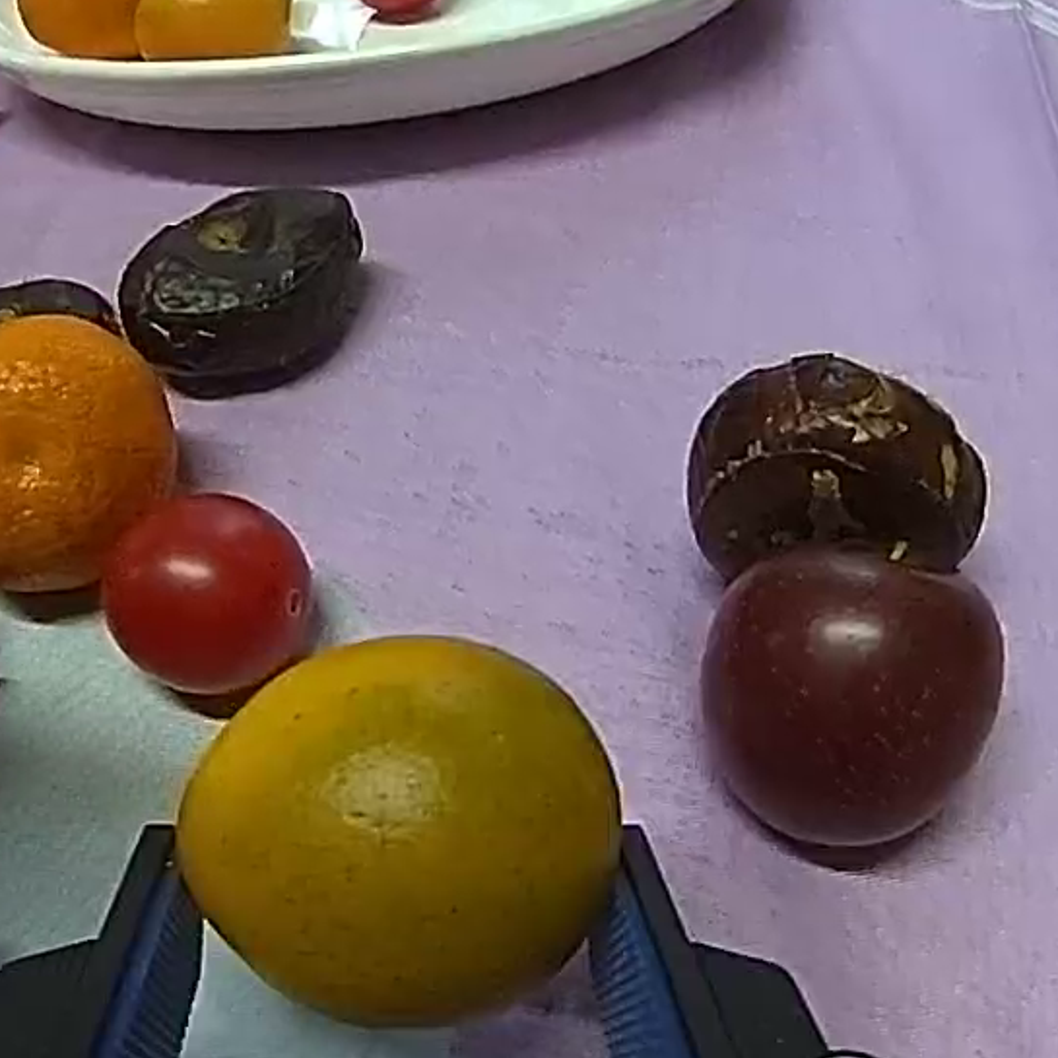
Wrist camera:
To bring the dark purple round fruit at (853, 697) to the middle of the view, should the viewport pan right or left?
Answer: Right.
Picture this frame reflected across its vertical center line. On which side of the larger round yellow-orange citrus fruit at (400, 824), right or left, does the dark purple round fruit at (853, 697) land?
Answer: Left.
